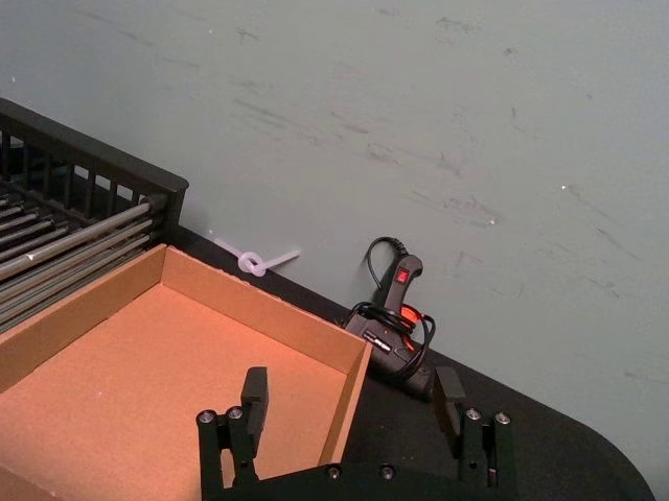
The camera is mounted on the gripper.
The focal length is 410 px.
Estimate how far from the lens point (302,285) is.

45.7 cm

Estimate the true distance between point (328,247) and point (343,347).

11.9 cm

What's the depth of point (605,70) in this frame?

30.6 cm

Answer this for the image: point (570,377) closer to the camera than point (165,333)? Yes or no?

no

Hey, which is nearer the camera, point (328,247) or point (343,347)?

point (343,347)

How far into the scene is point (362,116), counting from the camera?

37.2 cm

